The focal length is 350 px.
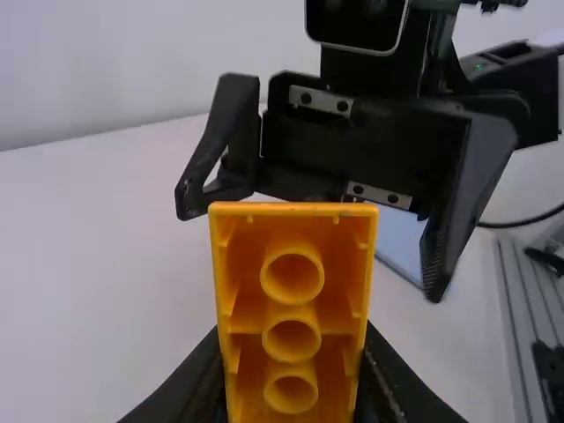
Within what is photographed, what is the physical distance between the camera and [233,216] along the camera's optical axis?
69 millimetres

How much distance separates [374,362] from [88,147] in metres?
0.50

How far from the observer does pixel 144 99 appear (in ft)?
1.84

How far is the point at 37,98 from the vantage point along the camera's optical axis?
1.363 ft

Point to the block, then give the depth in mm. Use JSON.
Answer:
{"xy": [292, 308], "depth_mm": 72}

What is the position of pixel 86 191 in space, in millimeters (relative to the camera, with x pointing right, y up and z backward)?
(-238, 27, -400)

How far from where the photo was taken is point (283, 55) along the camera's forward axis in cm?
86.0

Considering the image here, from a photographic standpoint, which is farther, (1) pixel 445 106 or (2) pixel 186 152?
(2) pixel 186 152

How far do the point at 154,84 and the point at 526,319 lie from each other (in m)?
0.72

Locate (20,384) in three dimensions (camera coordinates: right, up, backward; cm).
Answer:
(-18.7, -11.8, -23.8)

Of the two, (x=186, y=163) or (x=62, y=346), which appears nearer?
(x=62, y=346)

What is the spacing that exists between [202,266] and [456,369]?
1.144 feet

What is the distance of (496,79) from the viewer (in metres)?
0.21

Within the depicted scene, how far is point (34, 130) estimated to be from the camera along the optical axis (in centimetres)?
43.6

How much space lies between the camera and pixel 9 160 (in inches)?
15.23

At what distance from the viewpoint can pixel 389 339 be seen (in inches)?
16.91

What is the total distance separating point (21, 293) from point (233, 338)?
0.977 feet

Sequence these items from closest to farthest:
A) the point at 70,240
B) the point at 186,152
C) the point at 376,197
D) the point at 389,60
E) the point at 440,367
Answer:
1. the point at 389,60
2. the point at 376,197
3. the point at 70,240
4. the point at 440,367
5. the point at 186,152
